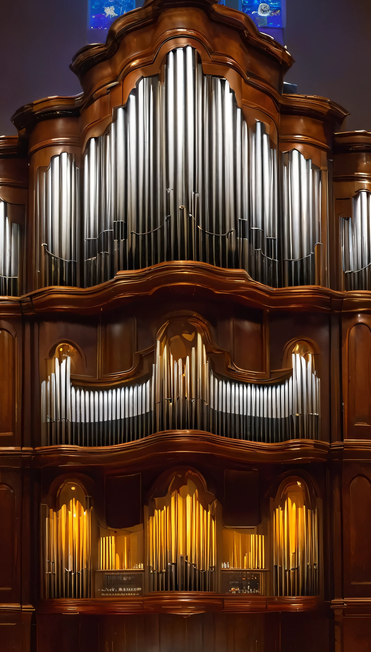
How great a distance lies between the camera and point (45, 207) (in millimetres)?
20264

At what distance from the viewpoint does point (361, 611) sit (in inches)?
747

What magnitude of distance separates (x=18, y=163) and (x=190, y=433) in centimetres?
570

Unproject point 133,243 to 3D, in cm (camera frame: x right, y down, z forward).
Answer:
(-78, -124, 1944)

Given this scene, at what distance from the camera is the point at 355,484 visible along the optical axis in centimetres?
1941

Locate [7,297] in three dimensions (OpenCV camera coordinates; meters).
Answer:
(-2.78, -0.44, 20.12)

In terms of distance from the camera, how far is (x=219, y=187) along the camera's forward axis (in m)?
19.5

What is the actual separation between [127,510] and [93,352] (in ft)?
8.44

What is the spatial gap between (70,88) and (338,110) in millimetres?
5277

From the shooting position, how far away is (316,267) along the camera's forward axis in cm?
1997

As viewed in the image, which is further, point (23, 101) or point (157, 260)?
point (23, 101)

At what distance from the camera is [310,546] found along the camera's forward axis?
19146 mm

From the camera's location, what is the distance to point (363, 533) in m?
19.3

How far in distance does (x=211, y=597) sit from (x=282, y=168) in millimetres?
6774

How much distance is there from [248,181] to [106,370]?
3.65 m

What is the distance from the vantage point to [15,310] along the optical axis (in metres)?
20.2

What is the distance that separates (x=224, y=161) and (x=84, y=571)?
6505 millimetres

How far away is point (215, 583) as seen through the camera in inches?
725

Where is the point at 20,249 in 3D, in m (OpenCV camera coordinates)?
(-2.64, -1.23, 20.67)

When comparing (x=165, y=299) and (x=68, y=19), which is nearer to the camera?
(x=165, y=299)
